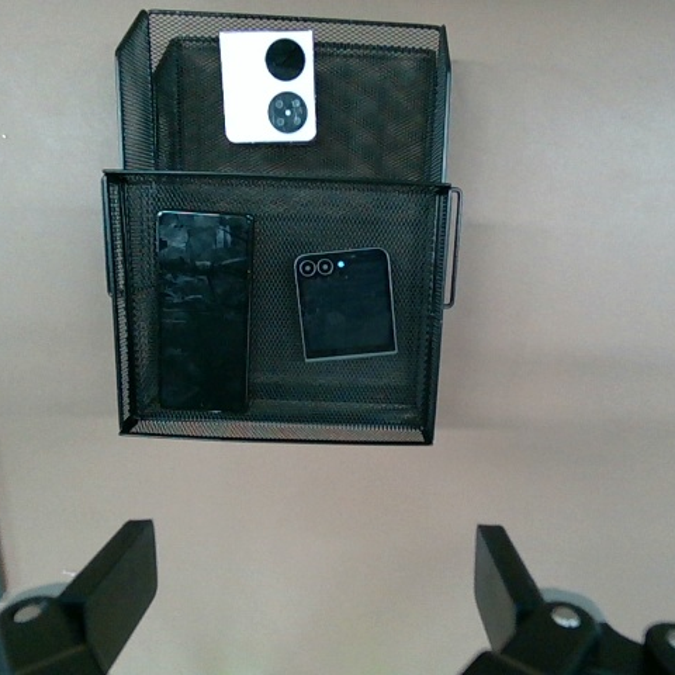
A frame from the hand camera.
* **the phone located at (204, 246) above/below tool axis (wrist cam):** Up: 4.0in.
* **the phone located at (204, 246) left/right from fingers:** Left: 4.0in.
* **forward gripper travel left to the phone located at (204, 246):** 10.3in.
